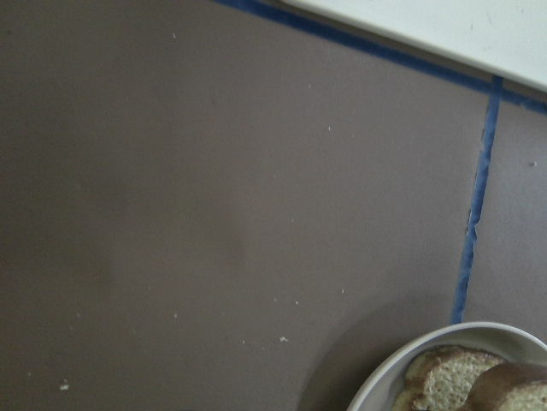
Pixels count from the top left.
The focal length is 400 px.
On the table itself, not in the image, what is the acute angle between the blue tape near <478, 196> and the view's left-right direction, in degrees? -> 78
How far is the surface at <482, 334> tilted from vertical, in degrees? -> 63
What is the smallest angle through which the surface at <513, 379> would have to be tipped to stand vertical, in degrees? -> 6
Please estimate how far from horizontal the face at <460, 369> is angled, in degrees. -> 6
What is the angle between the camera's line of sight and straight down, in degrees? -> 14
